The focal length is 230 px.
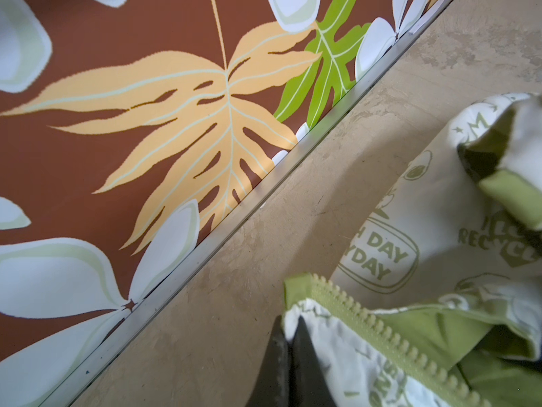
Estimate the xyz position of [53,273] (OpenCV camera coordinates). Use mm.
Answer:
(-160, 48, 182)

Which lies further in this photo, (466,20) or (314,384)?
(466,20)

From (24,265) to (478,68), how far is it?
45.9 centimetres

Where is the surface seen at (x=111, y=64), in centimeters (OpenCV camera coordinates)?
(-9.7, -8.0, 14.7)

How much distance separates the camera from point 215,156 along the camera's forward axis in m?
0.228

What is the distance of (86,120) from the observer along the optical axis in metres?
0.153

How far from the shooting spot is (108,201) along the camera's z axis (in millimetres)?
184

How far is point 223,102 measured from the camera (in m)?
0.208

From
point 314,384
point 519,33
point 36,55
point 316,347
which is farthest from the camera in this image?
point 519,33

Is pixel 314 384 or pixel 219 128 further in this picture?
pixel 219 128

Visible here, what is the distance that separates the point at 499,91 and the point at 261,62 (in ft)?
0.834

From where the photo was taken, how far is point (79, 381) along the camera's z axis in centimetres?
22.1

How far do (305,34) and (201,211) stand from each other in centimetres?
20.3

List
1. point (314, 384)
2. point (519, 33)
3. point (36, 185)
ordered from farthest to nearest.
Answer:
point (519, 33)
point (36, 185)
point (314, 384)

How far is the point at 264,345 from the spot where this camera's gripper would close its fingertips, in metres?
0.091

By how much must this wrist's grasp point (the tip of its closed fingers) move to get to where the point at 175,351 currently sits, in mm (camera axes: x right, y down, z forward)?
(-83, 61, 95)

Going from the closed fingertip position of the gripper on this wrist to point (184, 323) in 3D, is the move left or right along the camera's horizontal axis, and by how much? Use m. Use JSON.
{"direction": "left", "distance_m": 0.080}

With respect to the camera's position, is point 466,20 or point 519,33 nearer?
point 519,33

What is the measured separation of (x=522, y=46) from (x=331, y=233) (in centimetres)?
32.0

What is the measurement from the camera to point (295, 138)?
296mm

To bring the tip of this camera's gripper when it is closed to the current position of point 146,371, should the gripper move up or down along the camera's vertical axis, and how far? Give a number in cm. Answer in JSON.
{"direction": "down", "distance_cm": 7.4}

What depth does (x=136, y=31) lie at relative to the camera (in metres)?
0.147

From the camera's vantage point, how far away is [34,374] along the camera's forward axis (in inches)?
8.27

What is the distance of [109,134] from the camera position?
16.4 cm

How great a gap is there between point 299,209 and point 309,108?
5.40 inches

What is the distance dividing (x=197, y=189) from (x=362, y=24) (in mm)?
283

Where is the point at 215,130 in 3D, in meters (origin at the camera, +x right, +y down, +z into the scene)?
(-0.051, -0.063, 0.215)
